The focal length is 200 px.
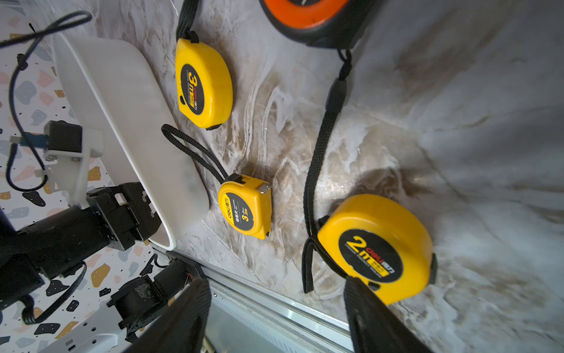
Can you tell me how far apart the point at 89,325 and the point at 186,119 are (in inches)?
16.06

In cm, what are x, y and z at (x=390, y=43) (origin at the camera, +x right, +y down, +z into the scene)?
(5.2, -5.7, 9.2)

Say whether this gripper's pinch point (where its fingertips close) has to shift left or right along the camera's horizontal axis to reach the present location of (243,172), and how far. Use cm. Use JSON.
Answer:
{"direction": "left", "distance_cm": 3.5}

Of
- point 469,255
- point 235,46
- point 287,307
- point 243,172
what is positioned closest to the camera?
point 469,255

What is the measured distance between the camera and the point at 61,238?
0.201m

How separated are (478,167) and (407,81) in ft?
0.160

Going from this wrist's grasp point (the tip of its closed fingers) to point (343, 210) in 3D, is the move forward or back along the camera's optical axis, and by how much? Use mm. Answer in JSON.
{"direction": "forward", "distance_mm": 23}

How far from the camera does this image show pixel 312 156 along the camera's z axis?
0.137 m

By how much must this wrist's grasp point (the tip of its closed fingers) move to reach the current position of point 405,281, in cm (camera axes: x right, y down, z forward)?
(6.7, 0.2, 1.0)

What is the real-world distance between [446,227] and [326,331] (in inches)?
7.09

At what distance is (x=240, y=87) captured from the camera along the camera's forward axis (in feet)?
0.523

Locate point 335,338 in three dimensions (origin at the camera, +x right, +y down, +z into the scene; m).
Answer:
(0.063, 0.165, 0.215)

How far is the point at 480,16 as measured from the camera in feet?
0.240

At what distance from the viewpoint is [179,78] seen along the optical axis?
0.535ft

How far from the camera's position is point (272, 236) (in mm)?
216

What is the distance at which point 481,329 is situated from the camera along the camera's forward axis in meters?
0.118

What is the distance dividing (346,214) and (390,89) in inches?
2.56

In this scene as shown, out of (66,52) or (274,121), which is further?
(66,52)

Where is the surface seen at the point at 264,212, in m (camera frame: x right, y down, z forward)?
(-0.011, 0.031, 0.176)

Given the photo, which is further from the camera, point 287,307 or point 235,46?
point 287,307

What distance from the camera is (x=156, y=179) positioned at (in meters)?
0.207

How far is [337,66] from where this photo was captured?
11.0 cm

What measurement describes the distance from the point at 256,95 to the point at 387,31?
9.1 cm

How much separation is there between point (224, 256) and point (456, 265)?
0.293 m

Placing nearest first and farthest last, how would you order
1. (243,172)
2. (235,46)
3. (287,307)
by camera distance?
(235,46) → (243,172) → (287,307)

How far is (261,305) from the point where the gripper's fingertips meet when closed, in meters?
0.256

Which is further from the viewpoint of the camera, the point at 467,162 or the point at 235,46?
the point at 235,46
